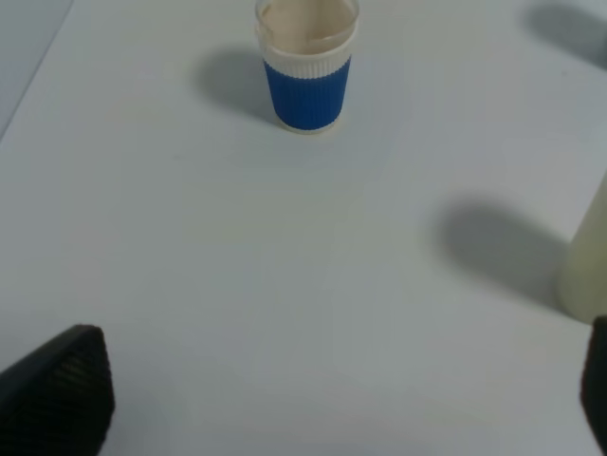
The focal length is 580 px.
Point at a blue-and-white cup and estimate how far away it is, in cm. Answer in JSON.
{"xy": [306, 35], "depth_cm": 41.2}
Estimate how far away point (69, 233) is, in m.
0.39
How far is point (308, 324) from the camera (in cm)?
34.8
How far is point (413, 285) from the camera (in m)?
0.36
